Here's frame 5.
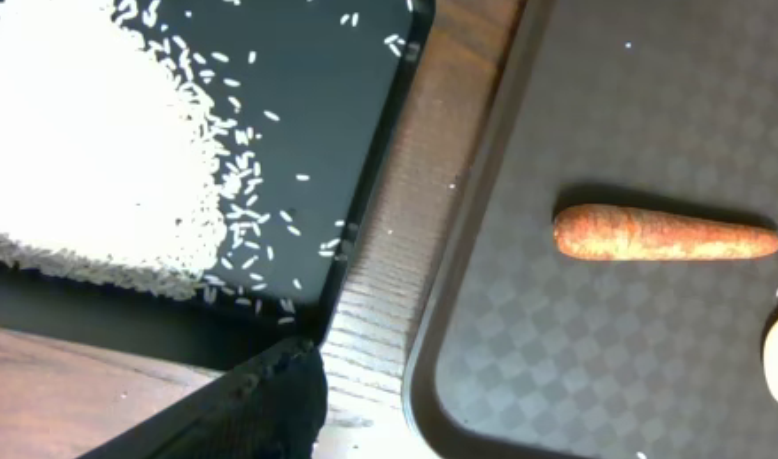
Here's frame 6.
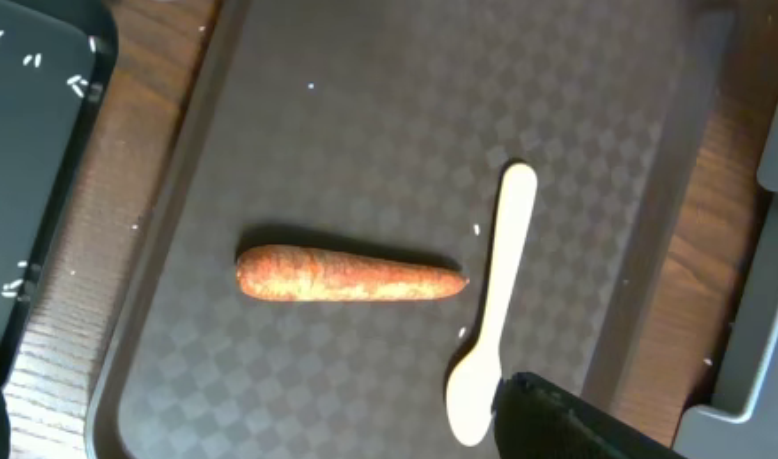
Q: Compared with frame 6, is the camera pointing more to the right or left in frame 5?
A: left
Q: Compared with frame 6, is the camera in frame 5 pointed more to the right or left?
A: left
